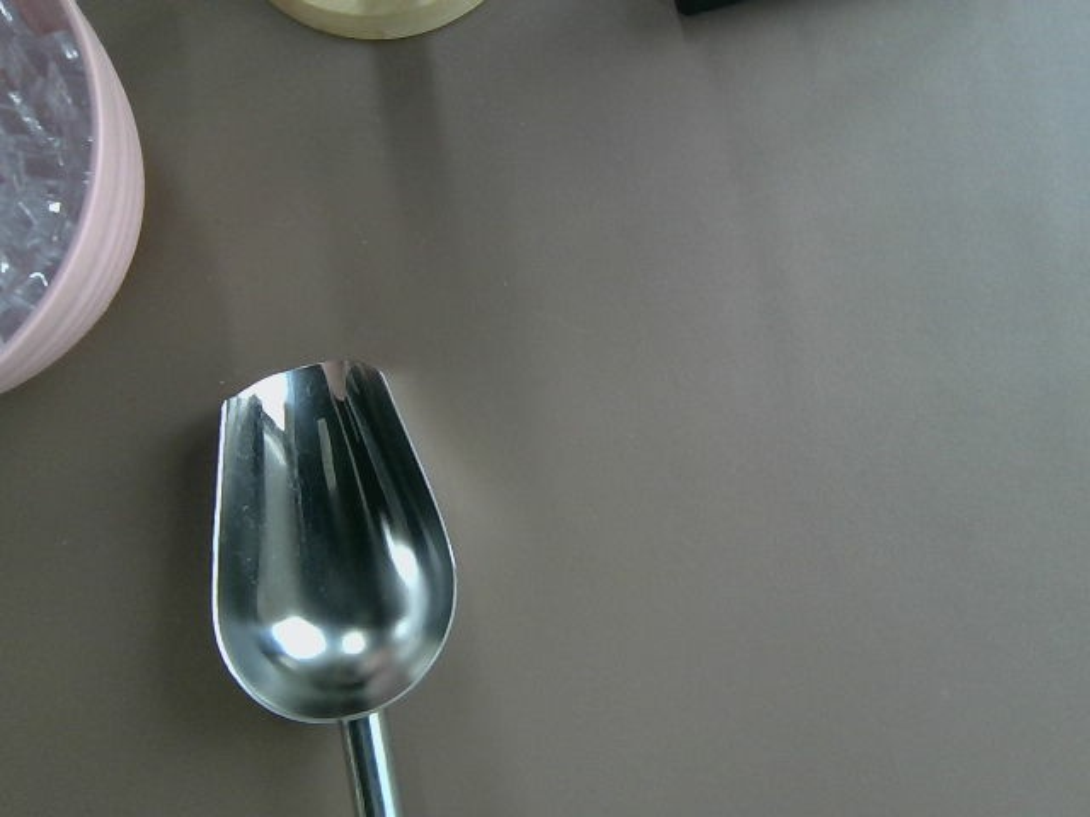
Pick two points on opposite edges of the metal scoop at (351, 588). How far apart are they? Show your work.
Actual size ≈ 9.7 cm
Opposite edges: (213, 588), (453, 588)
Size in pixels = 453 - 213 = 240 px
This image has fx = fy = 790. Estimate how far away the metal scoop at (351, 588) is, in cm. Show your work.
Distance from the camera = focal length * actual size / size in pixels = 790 * 9.7 / 240 = 31.9 cm
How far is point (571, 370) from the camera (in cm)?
35.3
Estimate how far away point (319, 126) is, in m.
0.357
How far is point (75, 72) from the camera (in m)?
0.301
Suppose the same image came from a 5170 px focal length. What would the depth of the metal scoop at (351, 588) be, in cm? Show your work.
Distance from the camera = focal length * actual size / size in pixels = 5170 * 9.7 / 240 = 209.0 cm
